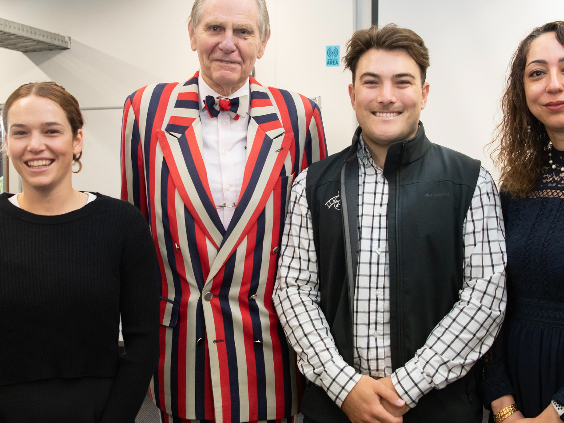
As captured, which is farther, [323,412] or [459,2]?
[459,2]

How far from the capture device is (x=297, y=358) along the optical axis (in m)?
1.44

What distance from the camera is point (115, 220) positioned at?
1.36 meters

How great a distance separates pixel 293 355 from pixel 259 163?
58 centimetres

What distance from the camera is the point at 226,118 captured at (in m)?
1.58

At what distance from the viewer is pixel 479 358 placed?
130 centimetres

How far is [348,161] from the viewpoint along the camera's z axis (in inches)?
56.1

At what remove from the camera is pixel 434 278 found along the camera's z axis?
129 centimetres

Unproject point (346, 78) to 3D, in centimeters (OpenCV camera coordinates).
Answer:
(47, -97, 363)

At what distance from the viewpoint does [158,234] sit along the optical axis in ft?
4.96

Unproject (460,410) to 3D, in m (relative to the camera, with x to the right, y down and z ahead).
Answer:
(0.45, 0.50, 1.26)

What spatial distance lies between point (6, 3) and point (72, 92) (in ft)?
3.93

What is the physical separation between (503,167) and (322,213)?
23.9 inches

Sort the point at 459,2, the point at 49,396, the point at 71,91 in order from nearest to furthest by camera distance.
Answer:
the point at 49,396 < the point at 459,2 < the point at 71,91

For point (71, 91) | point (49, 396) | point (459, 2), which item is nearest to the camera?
point (49, 396)

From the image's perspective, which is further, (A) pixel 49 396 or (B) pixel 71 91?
(B) pixel 71 91

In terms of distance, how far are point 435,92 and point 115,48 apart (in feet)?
9.06

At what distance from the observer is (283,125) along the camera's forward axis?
1591 millimetres

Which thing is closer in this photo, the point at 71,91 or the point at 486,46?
the point at 486,46

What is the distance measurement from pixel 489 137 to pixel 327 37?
1.36 m

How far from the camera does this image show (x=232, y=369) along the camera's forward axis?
1.45 meters

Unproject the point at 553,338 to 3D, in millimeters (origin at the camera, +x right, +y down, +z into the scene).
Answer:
(691, 324, 1256)

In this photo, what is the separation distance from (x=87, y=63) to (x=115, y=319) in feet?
12.5
